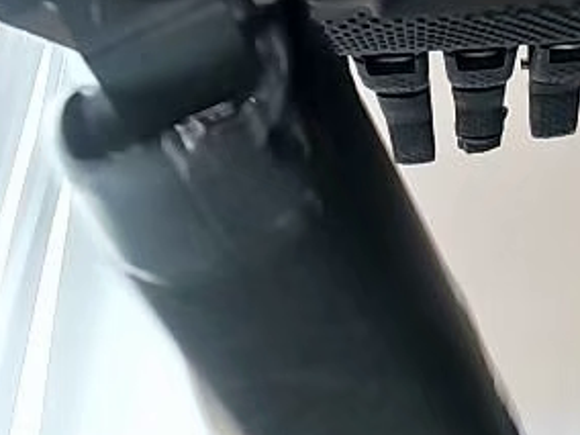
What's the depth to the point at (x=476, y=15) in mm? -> Approximately 64 mm
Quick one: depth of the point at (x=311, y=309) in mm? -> Approximately 69 mm
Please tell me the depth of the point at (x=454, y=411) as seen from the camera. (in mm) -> Approximately 77 mm
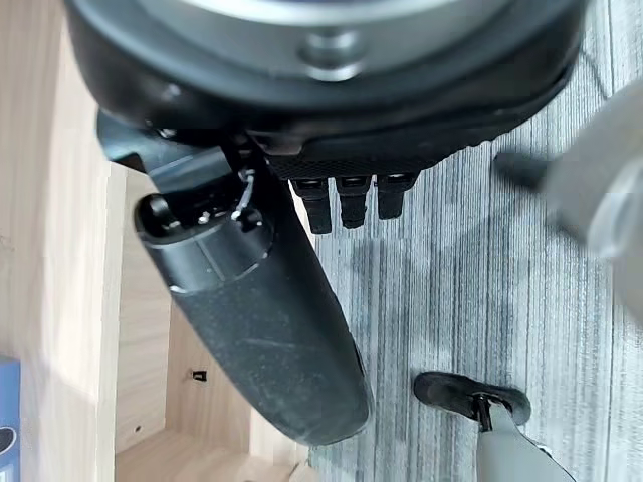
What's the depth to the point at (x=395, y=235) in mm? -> Approximately 623 mm
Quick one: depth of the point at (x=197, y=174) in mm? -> Approximately 61 mm
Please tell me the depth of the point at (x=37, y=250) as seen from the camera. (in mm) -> Approximately 269 mm
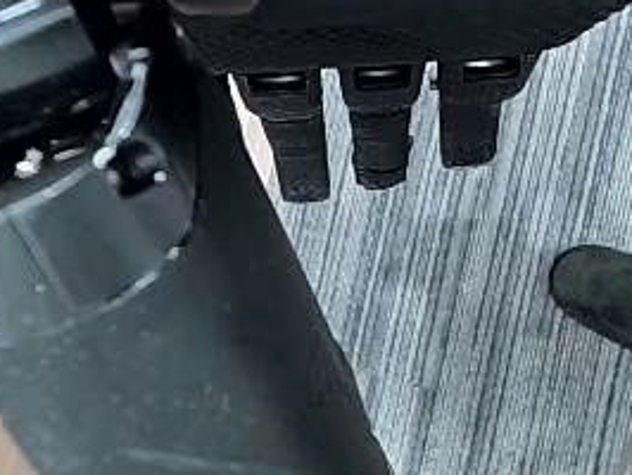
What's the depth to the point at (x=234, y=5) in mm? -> Approximately 63 mm
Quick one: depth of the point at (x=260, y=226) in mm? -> Approximately 77 mm
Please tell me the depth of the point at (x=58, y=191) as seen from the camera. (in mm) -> Approximately 60 mm
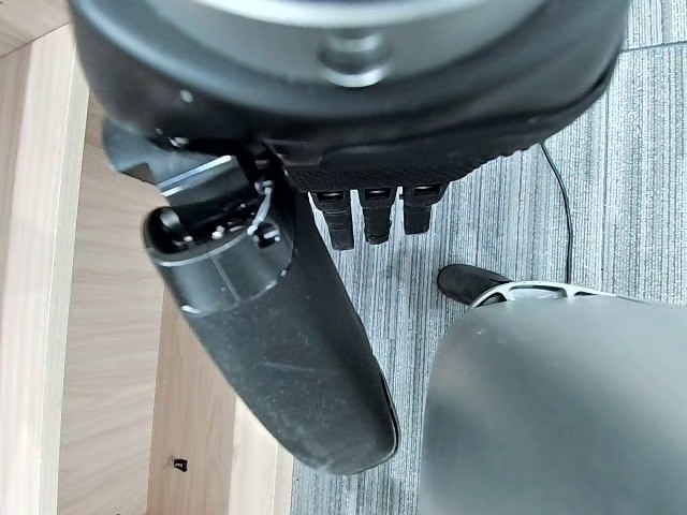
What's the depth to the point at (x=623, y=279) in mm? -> Approximately 501 mm
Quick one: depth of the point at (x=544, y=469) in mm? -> Approximately 85 mm
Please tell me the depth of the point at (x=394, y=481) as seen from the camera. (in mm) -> Approximately 593 mm
